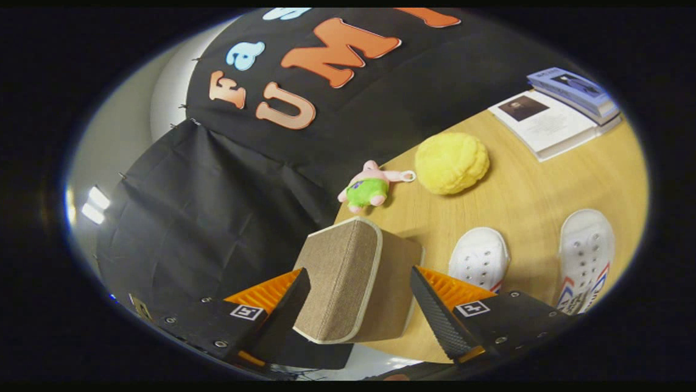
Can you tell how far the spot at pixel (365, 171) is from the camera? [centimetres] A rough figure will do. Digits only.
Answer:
59
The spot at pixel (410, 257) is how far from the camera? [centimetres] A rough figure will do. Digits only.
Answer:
30
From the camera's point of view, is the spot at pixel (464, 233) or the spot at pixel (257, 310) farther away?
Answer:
spot at pixel (464, 233)
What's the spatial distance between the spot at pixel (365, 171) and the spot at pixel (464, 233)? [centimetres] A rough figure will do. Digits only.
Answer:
39
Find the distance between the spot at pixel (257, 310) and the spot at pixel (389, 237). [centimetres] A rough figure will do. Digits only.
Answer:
24
